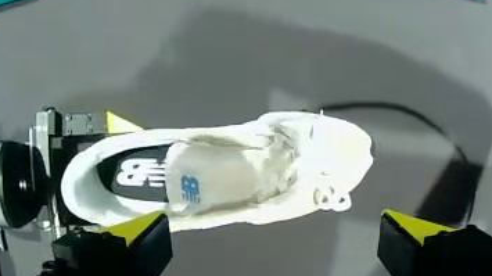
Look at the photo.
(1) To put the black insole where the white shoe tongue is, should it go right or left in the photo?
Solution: right
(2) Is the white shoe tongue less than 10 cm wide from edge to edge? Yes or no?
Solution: yes
